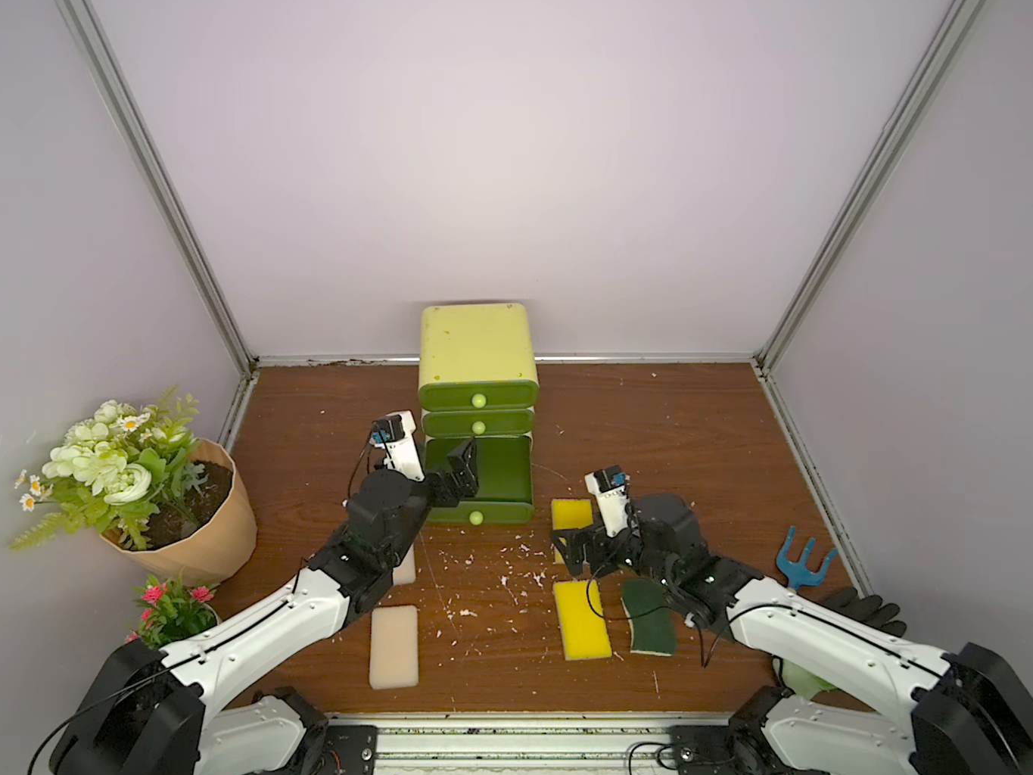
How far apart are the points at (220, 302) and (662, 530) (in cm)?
95.5
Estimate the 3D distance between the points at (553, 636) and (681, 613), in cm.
28.3
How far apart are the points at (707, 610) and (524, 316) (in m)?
0.578
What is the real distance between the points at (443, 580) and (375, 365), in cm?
55.3
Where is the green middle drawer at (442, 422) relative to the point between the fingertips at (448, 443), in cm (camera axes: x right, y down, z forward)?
-1.9, -2.6, 16.6
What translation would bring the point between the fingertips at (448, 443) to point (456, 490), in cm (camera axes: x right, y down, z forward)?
1.5, 5.9, -7.7
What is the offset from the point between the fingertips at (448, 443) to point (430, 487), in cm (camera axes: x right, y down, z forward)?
-1.9, 5.2, -8.7
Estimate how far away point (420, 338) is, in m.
0.981
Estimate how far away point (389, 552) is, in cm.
64.4
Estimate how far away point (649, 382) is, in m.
1.199
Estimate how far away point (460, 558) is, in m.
0.936
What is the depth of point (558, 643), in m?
0.844
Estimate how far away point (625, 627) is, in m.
0.859
